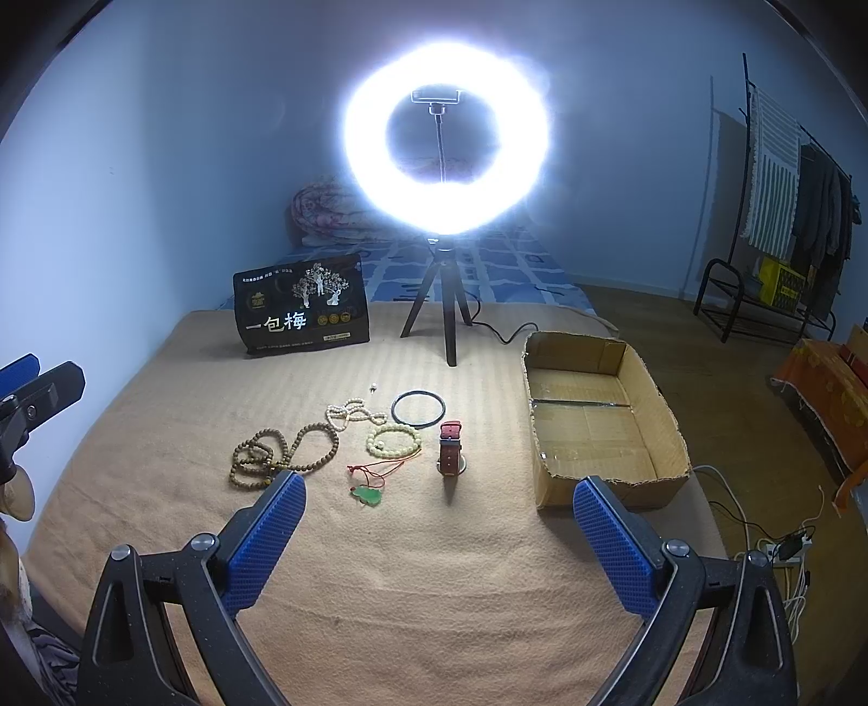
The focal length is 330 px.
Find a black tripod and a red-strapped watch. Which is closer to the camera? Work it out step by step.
Black tripod: at (444, 265), depth ≈ 49.3 cm
Red-strapped watch: at (450, 464), depth ≈ 32.6 cm
Depths: 32.6 < 49.3
Answer: red-strapped watch
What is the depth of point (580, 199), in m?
1.49
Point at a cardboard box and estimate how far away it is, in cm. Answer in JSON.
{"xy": [601, 417], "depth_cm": 40.7}
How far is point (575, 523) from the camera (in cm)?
29.5
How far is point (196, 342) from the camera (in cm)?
58.5
